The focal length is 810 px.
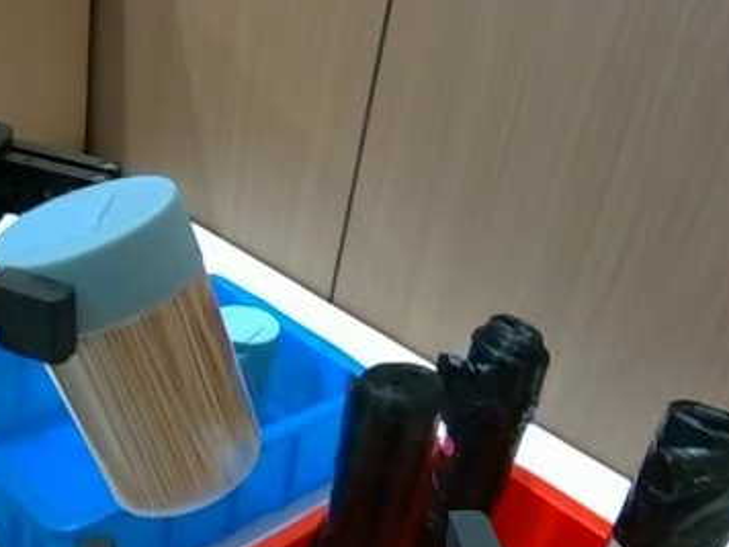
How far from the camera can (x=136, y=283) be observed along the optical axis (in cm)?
18.1

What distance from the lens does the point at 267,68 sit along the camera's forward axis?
74.6cm

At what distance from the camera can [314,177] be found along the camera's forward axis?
739 mm

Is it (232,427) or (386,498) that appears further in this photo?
(386,498)

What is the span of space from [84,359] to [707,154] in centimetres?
45.2

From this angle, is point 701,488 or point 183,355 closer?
point 183,355

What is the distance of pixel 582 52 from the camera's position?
22.24 inches

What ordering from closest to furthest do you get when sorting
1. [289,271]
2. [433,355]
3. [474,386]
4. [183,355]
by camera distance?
[183,355] → [474,386] → [433,355] → [289,271]

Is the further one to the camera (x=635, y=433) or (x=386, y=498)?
(x=635, y=433)

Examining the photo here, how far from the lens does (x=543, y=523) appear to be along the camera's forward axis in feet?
1.475

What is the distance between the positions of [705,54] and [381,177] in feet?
0.864

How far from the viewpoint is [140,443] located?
0.649ft

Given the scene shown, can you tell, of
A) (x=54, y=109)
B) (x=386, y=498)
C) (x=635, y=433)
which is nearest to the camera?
(x=386, y=498)

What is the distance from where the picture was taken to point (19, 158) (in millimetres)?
228

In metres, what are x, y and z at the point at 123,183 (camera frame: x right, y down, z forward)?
(-0.063, -0.024, 0.206)

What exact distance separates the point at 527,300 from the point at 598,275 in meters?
0.061

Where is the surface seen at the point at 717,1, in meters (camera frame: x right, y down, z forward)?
(0.207, -0.161, 0.509)

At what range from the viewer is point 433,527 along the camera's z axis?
0.449 m

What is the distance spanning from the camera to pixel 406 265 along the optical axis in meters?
0.696

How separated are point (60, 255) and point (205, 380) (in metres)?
0.050

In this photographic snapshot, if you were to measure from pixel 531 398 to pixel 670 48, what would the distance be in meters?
0.257

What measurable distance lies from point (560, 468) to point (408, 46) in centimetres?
34.2

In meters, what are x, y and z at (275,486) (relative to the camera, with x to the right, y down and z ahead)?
(-0.053, 0.126, 0.470)
